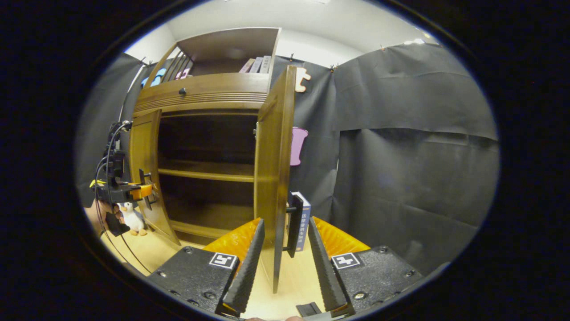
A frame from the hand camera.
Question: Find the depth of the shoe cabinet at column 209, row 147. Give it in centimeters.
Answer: 66.4

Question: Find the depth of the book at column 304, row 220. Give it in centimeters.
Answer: 50.9

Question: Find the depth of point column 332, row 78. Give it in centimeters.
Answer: 110.3

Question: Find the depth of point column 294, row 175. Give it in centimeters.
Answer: 115.3

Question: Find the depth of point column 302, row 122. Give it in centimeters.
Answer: 107.6

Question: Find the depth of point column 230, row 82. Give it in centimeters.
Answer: 35.8

